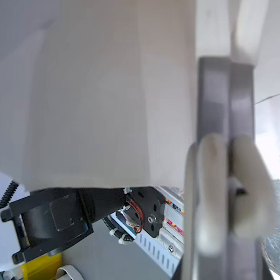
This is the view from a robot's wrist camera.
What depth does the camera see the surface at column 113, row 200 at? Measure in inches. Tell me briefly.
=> The camera sees the surface at column 113, row 200 at a depth of 16.1 in.
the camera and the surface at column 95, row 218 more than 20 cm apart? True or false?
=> True.
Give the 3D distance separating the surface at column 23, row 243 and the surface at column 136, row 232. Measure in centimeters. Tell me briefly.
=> Straight-line distance, the surface at column 23, row 243 to the surface at column 136, row 232: 15.9 cm.
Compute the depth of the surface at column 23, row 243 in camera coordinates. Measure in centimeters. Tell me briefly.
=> From the lens, the surface at column 23, row 243 is about 33.3 cm away.
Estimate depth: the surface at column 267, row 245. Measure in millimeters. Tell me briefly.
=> The surface at column 267, row 245 sits 238 mm from the camera.
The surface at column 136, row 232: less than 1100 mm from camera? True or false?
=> True.
